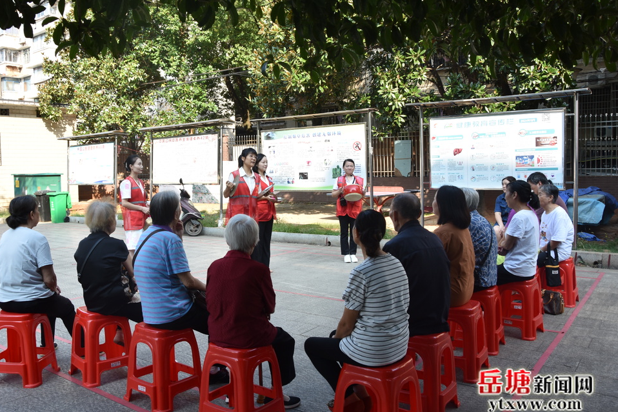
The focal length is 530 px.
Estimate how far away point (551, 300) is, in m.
5.457
